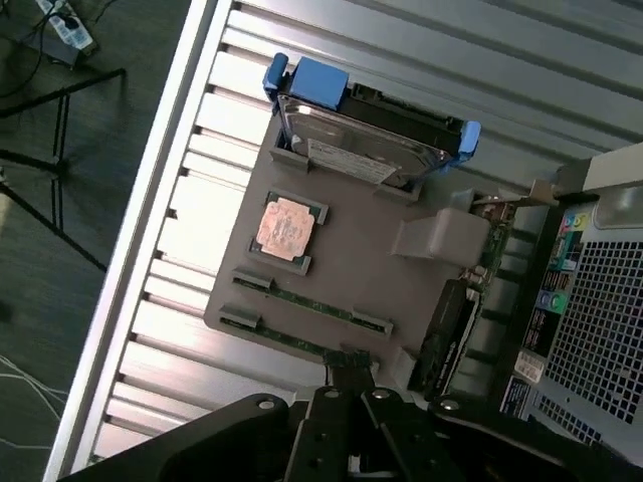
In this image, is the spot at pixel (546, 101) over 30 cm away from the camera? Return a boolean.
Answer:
True
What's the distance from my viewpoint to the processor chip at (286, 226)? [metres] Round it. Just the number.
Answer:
0.34
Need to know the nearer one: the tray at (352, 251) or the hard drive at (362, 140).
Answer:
hard drive
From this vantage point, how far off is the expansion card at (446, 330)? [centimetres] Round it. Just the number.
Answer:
30
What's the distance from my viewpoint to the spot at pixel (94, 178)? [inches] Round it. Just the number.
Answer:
46
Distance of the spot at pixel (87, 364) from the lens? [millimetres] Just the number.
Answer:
363
